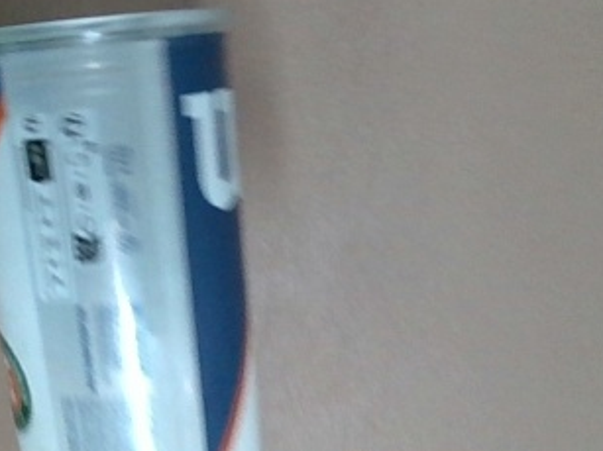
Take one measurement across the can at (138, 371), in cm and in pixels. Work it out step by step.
True size: about 6.0 cm
Opposite edges: (10, 383), (251, 362)
Size in the image = sqrt((251 - 10)^2 + (383 - 362)^2) = 242 px
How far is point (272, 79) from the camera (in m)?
0.245
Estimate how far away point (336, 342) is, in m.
0.274
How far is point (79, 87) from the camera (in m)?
0.160
